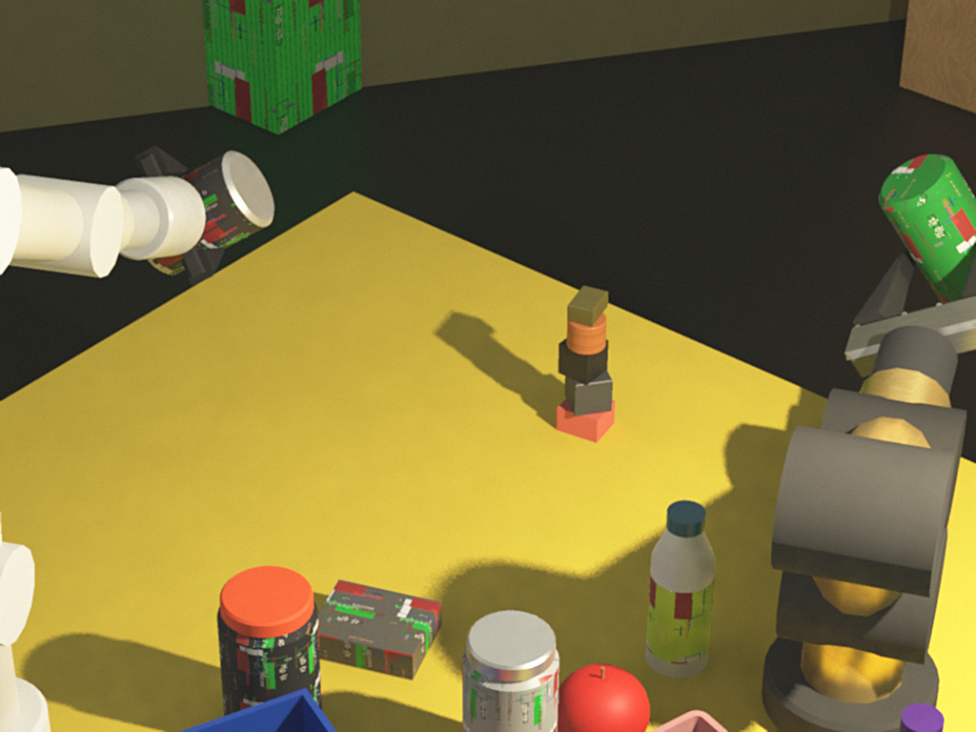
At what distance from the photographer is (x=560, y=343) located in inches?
85.30

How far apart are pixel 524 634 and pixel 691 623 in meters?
0.184

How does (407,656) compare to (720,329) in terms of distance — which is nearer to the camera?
(407,656)

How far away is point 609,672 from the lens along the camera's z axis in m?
1.850

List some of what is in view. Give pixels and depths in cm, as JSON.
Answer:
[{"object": "box", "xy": [377, 628], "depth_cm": 195.2}, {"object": "jar", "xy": [510, 675], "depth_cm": 175.8}]

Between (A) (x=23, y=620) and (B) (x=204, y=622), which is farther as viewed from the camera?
(B) (x=204, y=622)

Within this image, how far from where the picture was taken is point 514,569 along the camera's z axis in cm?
205.3

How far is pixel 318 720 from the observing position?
69.89 inches

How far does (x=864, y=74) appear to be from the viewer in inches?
175.89

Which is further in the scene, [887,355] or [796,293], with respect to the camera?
[796,293]

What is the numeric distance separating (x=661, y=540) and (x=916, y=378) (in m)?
0.306

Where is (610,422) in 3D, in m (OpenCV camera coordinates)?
(0.110, 0.051, 2.214)

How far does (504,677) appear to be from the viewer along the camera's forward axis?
1760mm

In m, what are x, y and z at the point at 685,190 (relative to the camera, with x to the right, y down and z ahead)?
(0.330, -0.294, 4.130)

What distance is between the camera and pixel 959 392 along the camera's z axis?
365.6 cm

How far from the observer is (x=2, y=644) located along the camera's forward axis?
5.811 ft

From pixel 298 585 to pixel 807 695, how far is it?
1.296ft

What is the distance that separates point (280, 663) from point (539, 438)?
17.99 inches
